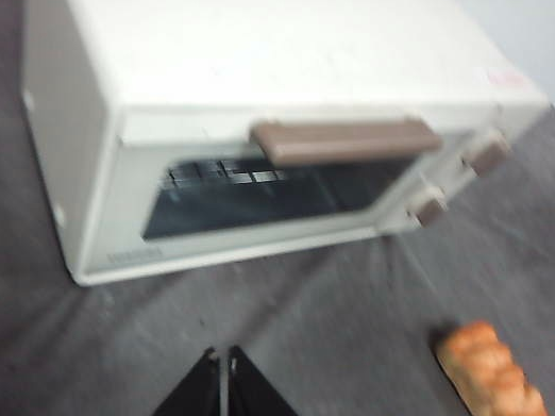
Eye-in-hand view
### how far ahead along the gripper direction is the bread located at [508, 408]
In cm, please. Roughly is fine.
21

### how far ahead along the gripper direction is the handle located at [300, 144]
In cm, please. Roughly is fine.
15

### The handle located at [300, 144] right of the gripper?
yes

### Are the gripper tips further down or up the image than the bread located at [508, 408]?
up

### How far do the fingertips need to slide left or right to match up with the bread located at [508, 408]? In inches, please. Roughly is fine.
9 right

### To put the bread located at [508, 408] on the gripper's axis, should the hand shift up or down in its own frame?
down

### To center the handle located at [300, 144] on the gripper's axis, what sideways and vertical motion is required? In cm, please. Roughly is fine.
4 right / 3 up

